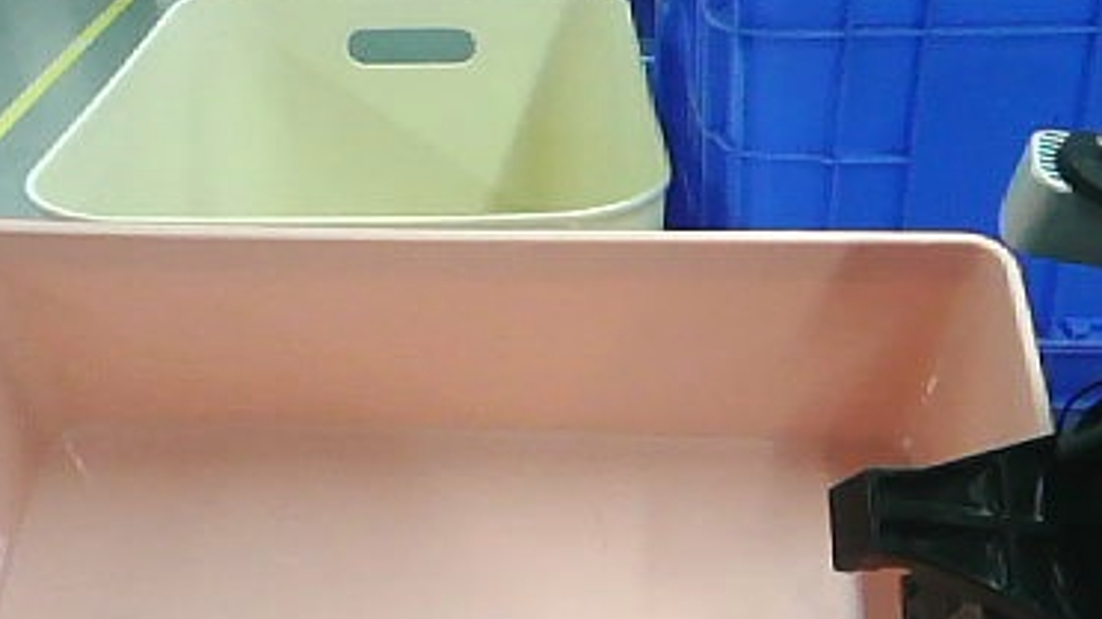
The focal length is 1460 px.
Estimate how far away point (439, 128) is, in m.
0.891
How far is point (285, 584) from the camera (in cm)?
47.0
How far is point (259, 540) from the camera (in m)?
0.480
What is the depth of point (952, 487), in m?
0.338
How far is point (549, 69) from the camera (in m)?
0.875
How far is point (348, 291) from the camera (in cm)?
44.6
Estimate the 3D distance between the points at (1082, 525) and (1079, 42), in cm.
26.8
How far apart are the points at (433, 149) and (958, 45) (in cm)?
42.1
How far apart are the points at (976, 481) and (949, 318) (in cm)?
12.2
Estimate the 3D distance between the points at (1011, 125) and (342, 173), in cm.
46.3
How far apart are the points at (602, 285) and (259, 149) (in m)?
0.489
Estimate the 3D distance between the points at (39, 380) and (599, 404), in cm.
18.6
